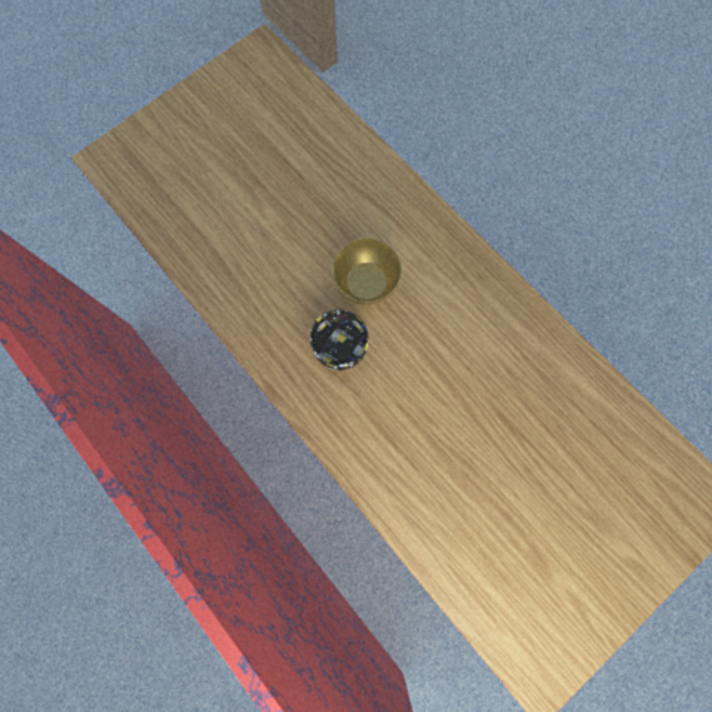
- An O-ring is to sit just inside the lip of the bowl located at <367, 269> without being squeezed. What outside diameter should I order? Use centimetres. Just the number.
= 12.6
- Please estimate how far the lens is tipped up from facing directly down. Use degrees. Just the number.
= 14
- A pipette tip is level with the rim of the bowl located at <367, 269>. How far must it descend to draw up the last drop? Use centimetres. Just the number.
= 5.4
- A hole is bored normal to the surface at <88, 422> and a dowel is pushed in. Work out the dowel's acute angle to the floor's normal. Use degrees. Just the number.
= 90
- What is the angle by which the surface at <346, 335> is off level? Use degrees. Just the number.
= 0
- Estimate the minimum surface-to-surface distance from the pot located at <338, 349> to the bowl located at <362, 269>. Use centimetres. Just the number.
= 2.2
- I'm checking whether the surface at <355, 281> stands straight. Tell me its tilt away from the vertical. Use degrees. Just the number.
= 88
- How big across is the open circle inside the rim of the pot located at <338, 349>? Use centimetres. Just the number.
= 10.2
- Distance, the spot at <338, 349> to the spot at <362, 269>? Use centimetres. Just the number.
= 17.1
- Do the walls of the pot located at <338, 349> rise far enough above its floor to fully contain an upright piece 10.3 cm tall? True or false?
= false
